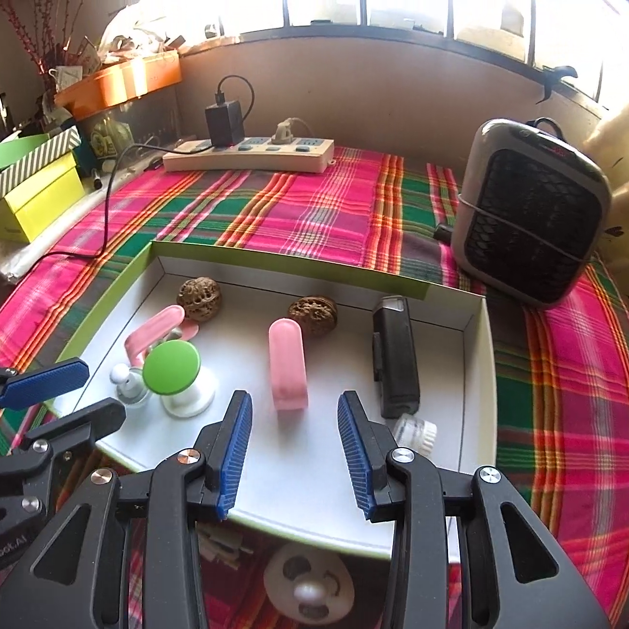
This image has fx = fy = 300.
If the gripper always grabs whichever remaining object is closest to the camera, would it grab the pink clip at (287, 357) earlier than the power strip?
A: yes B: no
A
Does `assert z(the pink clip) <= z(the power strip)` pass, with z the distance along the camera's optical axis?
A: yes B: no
A
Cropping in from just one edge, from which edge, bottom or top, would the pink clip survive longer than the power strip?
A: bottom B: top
B
